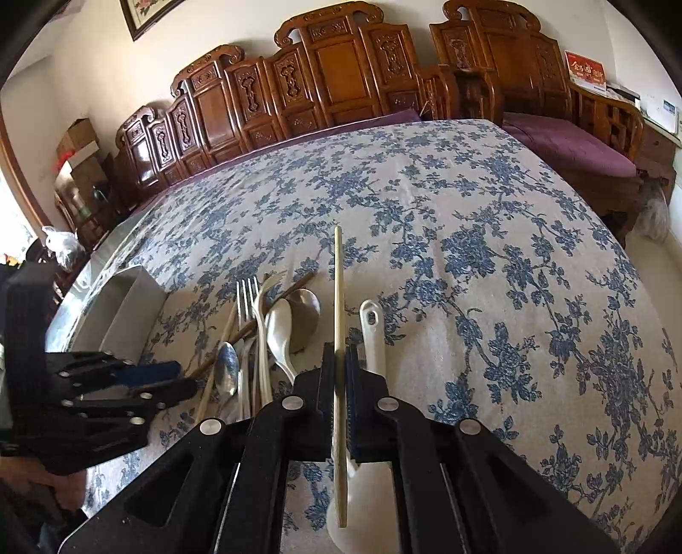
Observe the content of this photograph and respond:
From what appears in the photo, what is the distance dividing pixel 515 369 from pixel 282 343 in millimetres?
156

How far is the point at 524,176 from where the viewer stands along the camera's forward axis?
10.56 inches

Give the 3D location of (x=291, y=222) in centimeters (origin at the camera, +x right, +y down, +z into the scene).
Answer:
(-6.0, -8.2, 31.8)

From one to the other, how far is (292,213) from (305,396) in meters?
0.28

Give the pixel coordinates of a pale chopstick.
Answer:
[338,273]

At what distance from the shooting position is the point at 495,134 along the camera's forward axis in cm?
38.3

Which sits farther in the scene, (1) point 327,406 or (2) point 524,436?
(2) point 524,436

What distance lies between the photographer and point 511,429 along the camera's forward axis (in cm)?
11.2

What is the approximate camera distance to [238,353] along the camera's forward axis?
0.656 ft

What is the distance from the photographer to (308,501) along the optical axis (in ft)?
0.38

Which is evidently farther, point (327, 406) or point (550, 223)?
point (550, 223)

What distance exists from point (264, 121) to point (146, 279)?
116.9 cm

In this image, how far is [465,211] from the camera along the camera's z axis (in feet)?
0.81

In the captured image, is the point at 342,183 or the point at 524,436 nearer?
the point at 524,436

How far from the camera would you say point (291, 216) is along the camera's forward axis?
1.070 ft

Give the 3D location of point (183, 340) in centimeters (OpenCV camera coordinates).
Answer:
(-16.0, 5.4, 23.2)

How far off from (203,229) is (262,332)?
29.1 cm

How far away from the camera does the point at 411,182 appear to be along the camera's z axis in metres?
0.31
